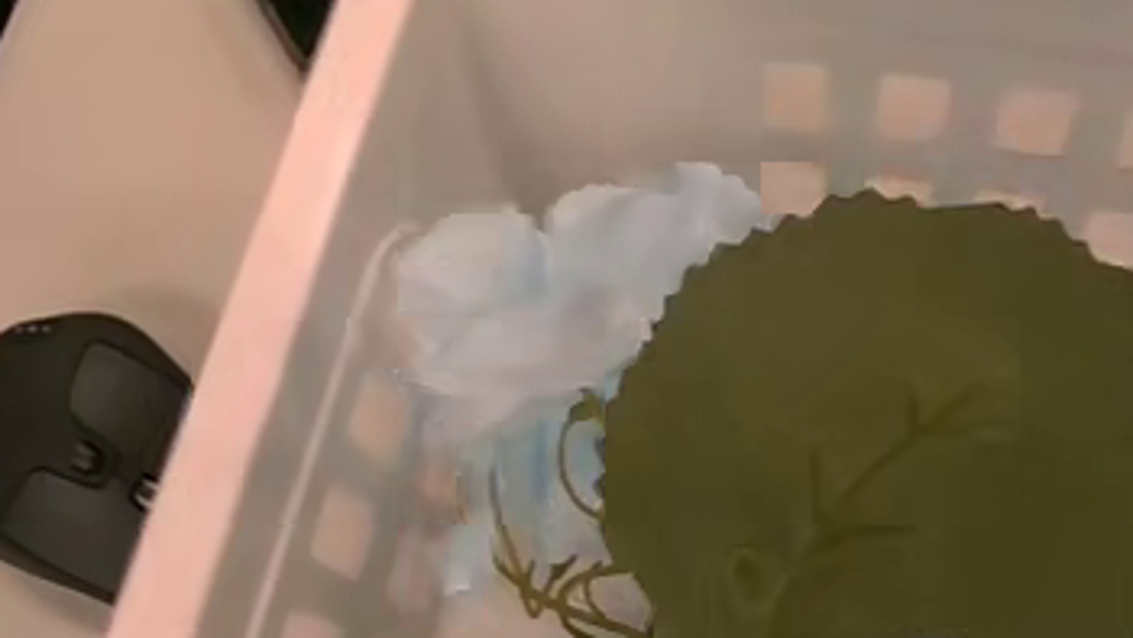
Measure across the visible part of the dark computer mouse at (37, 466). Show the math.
Real size ≈ 6.8 cm
Opposite edges: (3, 562), (92, 315)
Size in pixels = √((92 − 3)² + (562 − 315)²) = 263 px
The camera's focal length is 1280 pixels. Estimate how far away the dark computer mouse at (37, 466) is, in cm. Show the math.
Depth = focal length × real size ÷ size in pixels = 1280 × 6.8 ÷ 263 = 33.1 cm
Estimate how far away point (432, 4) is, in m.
0.26
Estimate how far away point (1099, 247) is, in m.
0.29
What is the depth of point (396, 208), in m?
0.27
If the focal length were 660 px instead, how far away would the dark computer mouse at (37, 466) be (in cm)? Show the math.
Depth = focal length × real size ÷ size in pixels = 660 × 6.8 ÷ 263 = 17.1 cm
